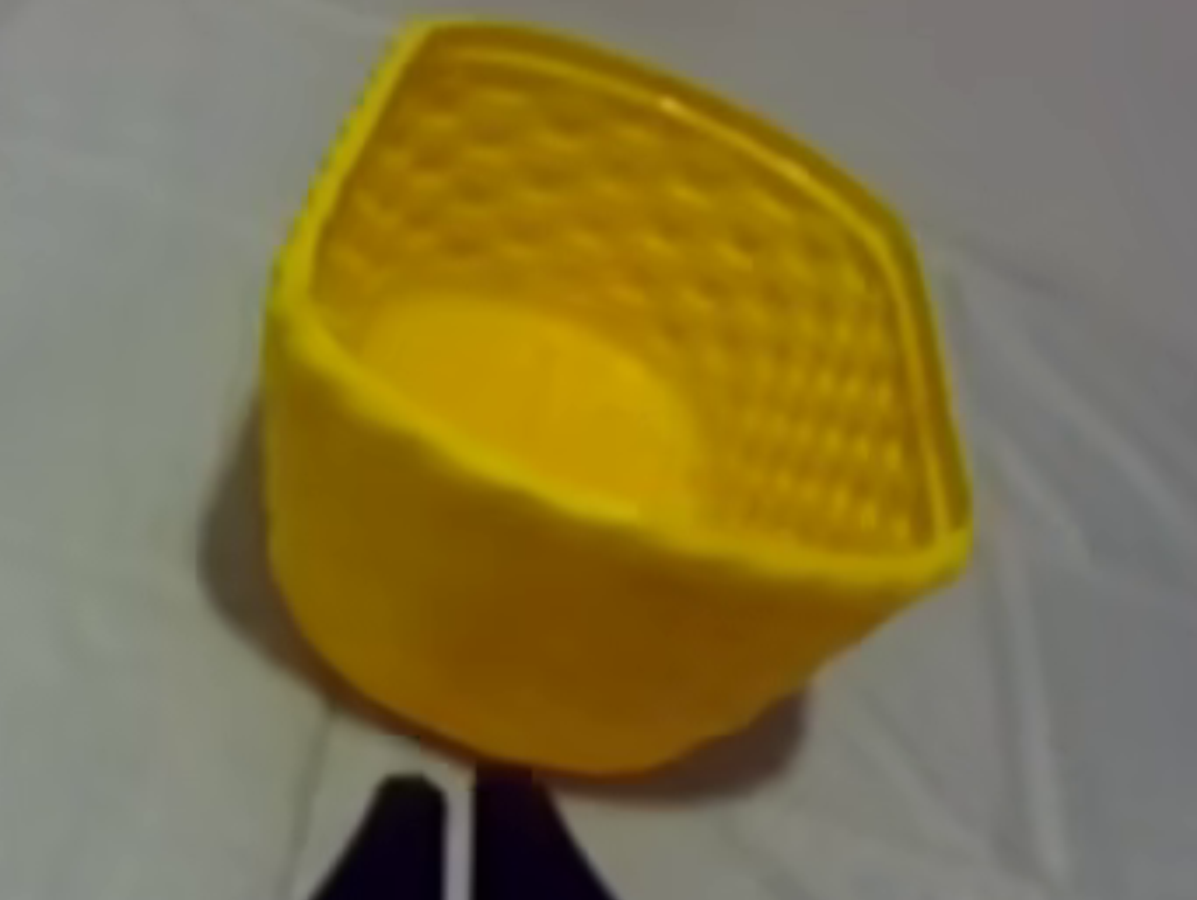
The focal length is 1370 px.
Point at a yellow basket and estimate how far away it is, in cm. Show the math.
Pixel: (481, 544)
Edges: (279, 266), (927, 590)
Apparent size = sqrt((927 - 279)^2 + (590 - 266)^2) = 724 px
Physical size: about 16.3 cm
Depth = focal length * physical size / apparent size = 1370 * 16.3 / 724 = 30.8 cm
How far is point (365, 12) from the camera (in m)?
0.612
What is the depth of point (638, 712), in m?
0.331
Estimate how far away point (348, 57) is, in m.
0.583
